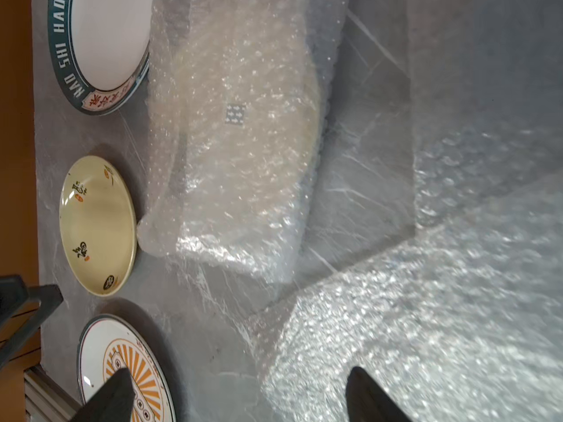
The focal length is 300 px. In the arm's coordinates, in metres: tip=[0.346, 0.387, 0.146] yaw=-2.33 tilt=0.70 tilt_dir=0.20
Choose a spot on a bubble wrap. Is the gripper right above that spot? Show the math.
Bubble wrap: at (243, 37)
Going straight down, the gripper lands at: (350, 282)
Gap right in the picture ≈ -0.057 m
Gap up in the picture ≈ 0.146 m
Picture right, in the arm's axes = (cos(yaw), sin(yaw)) = (cos(-2.33), sin(-2.33)) = (-0.688, -0.725)
Picture up, in the arm's axes = (-sin(yaw), cos(yaw)) = (0.725, -0.688)
Move = gap right × picture right + gap up × picture up = -0.057 × (-0.688, -0.725) + 0.146 × (0.725, -0.688) = (0.145, -0.059) m
New position = tip + move = (0.346, 0.387) + (0.145, -0.059) = (0.491, 0.328) m
Length of the move = √(0.145² + (-0.059)²) = 0.157 m
Lined up (within 0.02 m)? 0.157 ≥ 0.02, so no
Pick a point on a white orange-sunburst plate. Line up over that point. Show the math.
White orange-sunburst plate: at (111, 348)
Going straight down, the gripper lands at: (350, 282)
Gap right in the picture ≈ -0.280 m
Gap up in the picture ≈ -0.126 m
Picture right, in the arm's axes = (cos(yaw), sin(yaw)) = (cos(-2.33), sin(-2.33)) = (-0.688, -0.725)
Picture up, in the arm's axes = (-sin(yaw), cos(yaw)) = (0.725, -0.688)
Move = gap right × picture right + gap up × picture up = -0.280 × (-0.688, -0.725) + (-0.126) × (0.725, -0.688) = (0.101, 0.290) m
New position = tip + move = (0.346, 0.387) + (0.101, 0.290) = (0.447, 0.677) m
Length of the move = √(0.101² + 0.290²) = 0.307 m
Lined up before moving (within 0.02 m)? 0.307 ≥ 0.02, so no
